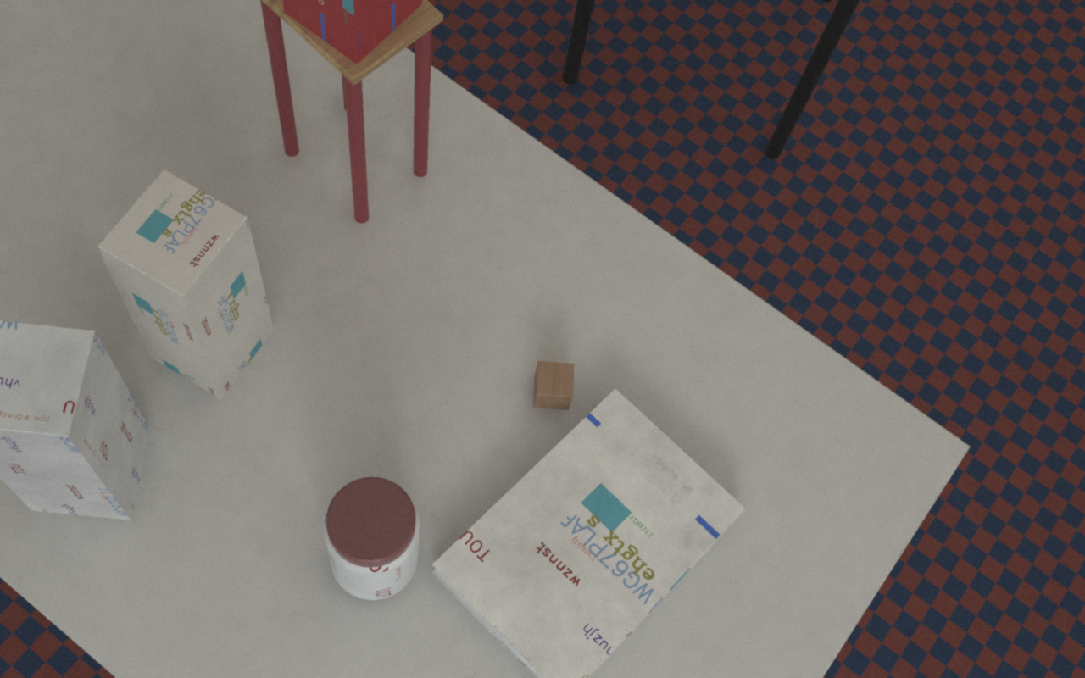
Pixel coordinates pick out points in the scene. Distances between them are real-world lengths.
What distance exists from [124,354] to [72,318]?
0.054 metres

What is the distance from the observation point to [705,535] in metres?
0.947

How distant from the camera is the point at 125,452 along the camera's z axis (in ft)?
2.939

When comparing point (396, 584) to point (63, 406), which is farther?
point (396, 584)

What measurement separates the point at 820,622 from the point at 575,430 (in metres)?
0.244

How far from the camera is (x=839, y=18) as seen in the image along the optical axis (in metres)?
1.788

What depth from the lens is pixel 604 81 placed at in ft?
7.100

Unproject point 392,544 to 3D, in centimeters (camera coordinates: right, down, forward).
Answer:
(-10.2, 14.0, 83.3)

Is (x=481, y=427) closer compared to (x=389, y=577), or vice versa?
(x=389, y=577)

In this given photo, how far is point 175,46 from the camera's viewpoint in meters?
1.112

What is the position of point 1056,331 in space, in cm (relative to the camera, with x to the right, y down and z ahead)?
(86.5, -1.2, 205.1)

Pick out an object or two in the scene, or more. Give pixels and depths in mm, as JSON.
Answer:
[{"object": "box", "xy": [67, 423], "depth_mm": 761}, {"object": "cube", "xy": [553, 385], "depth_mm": 982}]

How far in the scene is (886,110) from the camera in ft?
7.226

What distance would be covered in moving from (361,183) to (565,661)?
413 mm

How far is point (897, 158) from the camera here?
7.093 feet

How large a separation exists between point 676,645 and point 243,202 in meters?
0.519

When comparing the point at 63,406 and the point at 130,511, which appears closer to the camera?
the point at 63,406

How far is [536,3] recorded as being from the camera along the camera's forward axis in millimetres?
2219
